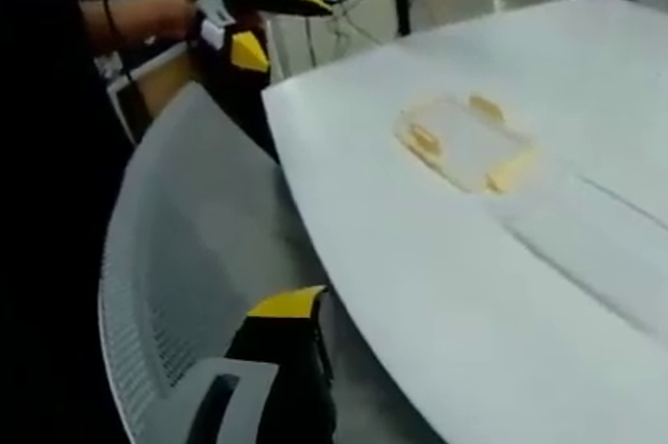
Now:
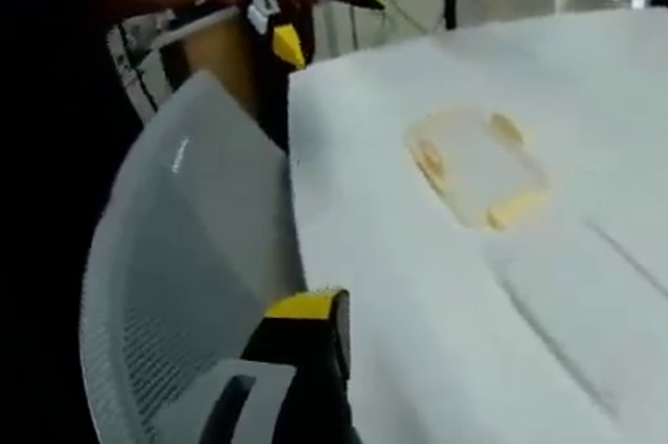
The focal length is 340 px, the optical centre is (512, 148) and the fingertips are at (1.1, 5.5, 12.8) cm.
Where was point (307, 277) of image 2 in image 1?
[322, 259]
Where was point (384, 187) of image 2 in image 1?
[382, 171]
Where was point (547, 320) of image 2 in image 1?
[566, 262]
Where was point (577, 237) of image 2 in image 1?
[573, 190]
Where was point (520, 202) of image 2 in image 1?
[514, 167]
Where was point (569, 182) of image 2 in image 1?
[554, 145]
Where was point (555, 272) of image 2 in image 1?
[560, 220]
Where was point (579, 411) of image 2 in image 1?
[614, 334]
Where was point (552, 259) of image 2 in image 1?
[554, 210]
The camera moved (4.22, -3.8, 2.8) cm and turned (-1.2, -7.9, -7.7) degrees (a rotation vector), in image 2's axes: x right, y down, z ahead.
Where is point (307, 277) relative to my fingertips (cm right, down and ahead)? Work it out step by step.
Match in image 1: (322, 259)
Lens distortion: too large to triangulate
Depth ≈ 24.8 cm
Right of the camera ≈ -18.4 cm
Down from the camera ≈ 11.6 cm
From the fingertips = (right, down, depth) − fingertips = (-18.4, 11.6, 24.8) − (1.1, 5.5, 12.8) = (-19.5, 6.1, 12.0) cm
Between the fingers? no
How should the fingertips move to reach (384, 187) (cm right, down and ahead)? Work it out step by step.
Match in image 1: (382, 171)
Lens distortion: small
Corrected for the turn = (382, 171) rotated by (1.2, 7.9, 7.7) degrees = (432, 149)
Shift in x = 432 − 384 = 48 px
Pixels from centre = 432 − 512 = -80 px
Depth = (focal length × move right − pixels from centre × move ahead) ÷ shift = (340 × 4.22 − (-80) × 2.8) ÷ 48 = (1434.8 − (-224)) ÷ 48 = 1658.8 ÷ 48 = 34.6 cm
Right of the camera ≈ -13.8 cm
Down from the camera ≈ 4.2 cm
From the fingertips = (right, down, depth) − fingertips = (-13.8, 4.2, 34.6) − (1.1, 5.5, 12.8) = (-14.9, -1.3, 21.8) cm
Between the fingers? no
